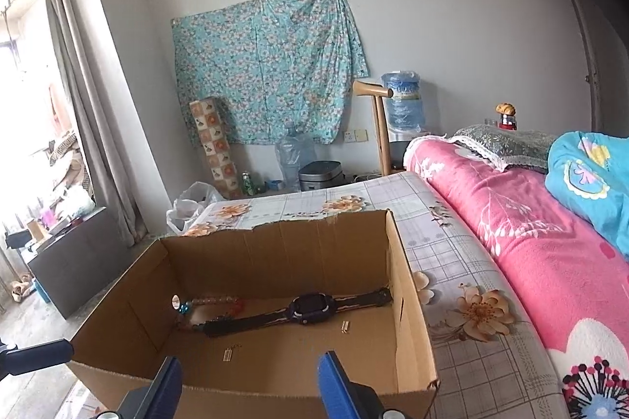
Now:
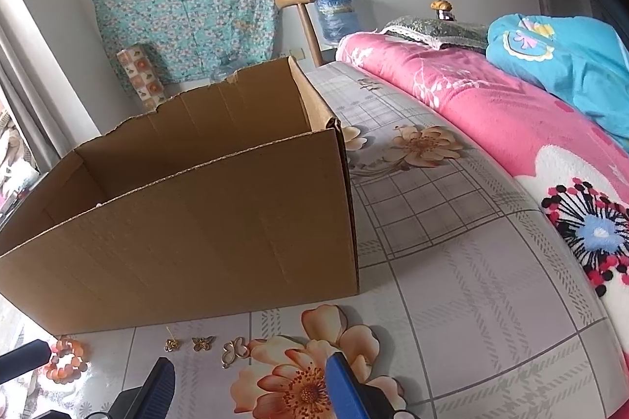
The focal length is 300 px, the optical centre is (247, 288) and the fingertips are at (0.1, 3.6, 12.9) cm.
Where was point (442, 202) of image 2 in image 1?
[485, 382]
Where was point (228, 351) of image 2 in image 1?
out of view
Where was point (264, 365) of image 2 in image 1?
out of view
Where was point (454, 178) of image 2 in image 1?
[499, 357]
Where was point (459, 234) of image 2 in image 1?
[490, 415]
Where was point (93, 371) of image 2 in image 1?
out of view
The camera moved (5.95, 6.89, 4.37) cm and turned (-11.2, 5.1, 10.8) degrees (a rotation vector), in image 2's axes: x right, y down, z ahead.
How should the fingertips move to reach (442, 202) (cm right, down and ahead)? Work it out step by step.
Match in image 1: (485, 382)
Lens distortion: too large to triangulate
Estimated depth ≈ 18.7 cm
Right of the camera ≈ 14.8 cm
Down from the camera ≈ -6.5 cm
Offset = (right, down, depth) - fingertips = (14.8, -6.5, 18.7) - (0.1, 3.6, 12.9) = (14.7, -10.1, 5.8) cm
Between the fingers? no
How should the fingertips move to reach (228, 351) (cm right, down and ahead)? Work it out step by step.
Match in image 1: out of view, so can't triangulate
Estimated depth ≈ 19.0 cm
Right of the camera = (x - centre x) × depth / focal length = (228 - 247) × 19.0 / 300 = -1.2 cm
Down from the camera = (y - centre y) × depth / focal length = (351 - 288) × 19.0 / 300 = 4.0 cm
Offset = (right, down, depth) - fingertips = (-1.2, 4.0, 19.0) - (0.1, 3.6, 12.9) = (-1.3, 0.4, 6.1) cm
Between the fingers? no
